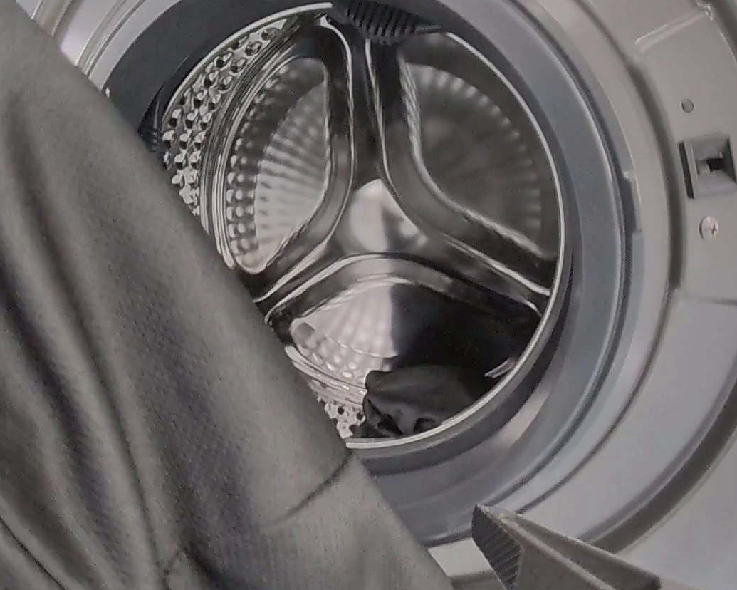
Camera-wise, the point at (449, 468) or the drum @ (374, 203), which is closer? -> point at (449, 468)
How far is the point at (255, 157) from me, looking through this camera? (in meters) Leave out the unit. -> 0.48
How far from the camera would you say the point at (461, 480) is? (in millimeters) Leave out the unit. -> 172
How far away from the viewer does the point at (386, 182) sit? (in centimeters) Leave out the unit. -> 41
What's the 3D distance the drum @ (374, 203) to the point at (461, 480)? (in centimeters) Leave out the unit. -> 32
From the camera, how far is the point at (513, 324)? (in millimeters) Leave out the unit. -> 441
